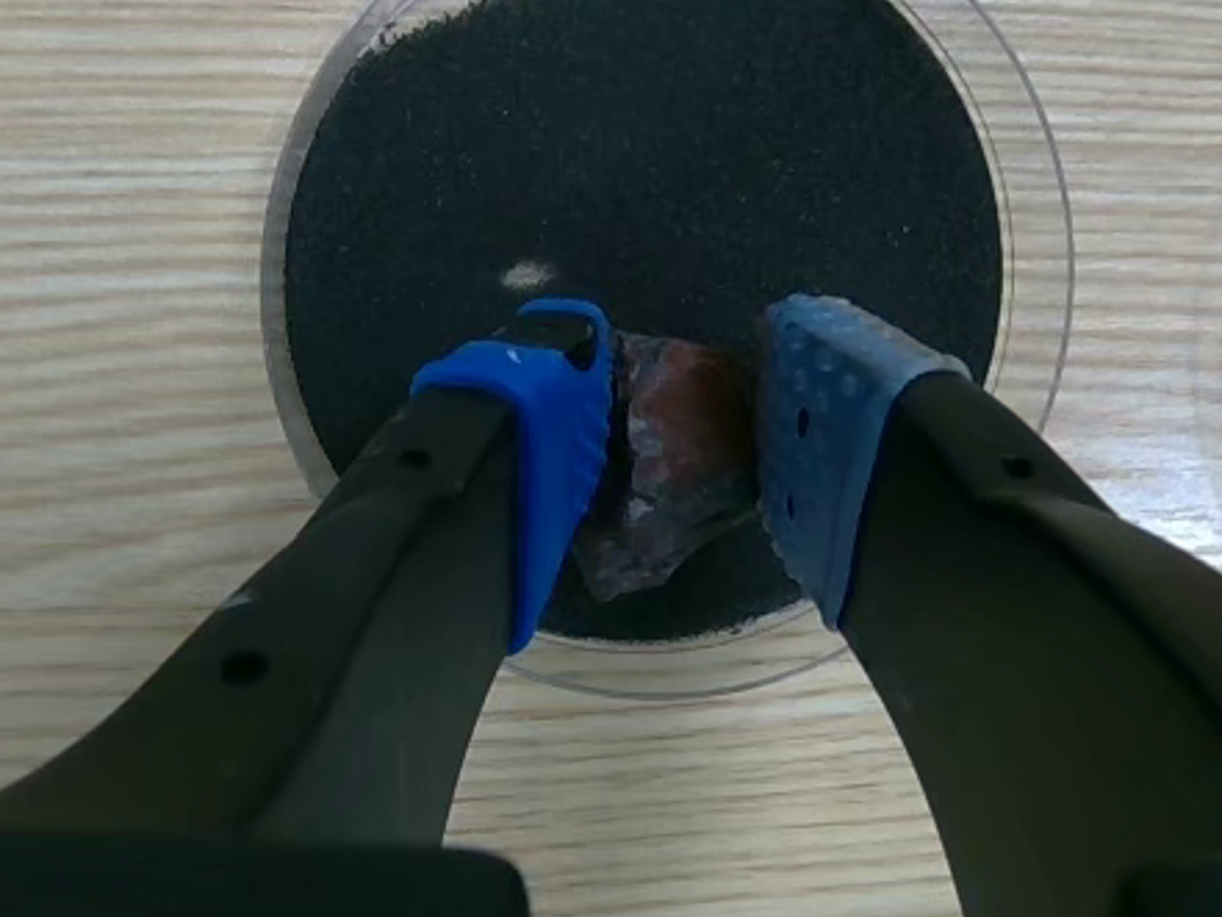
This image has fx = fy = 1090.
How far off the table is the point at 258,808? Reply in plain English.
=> It's 6.4 cm up.
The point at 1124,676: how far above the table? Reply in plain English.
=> Its height is 6.0 cm.
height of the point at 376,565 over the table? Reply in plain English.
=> Its height is 4.1 cm.
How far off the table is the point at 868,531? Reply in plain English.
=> It's 1.7 cm up.
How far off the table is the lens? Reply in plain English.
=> The camera is at 13.0 cm.
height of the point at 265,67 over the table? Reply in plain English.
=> Its height is 0.0 cm.
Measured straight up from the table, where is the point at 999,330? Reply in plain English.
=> It's 0.0 cm up.
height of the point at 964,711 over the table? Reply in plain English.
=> Its height is 3.8 cm.
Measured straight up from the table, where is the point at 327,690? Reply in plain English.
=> It's 5.4 cm up.
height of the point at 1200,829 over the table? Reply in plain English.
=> It's 6.9 cm up.
